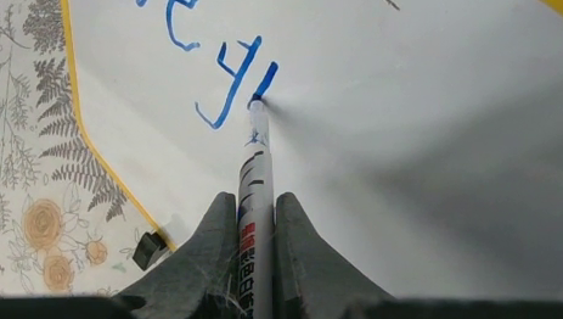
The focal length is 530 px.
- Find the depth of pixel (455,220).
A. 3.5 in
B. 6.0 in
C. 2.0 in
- B
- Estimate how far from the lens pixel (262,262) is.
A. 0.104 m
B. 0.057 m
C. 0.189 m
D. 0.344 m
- A
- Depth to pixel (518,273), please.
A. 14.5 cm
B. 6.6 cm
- A
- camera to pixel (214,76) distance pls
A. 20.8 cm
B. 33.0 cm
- A
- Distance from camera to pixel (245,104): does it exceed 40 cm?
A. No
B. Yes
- A
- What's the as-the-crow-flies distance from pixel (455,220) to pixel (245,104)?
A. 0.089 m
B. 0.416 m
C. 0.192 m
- A
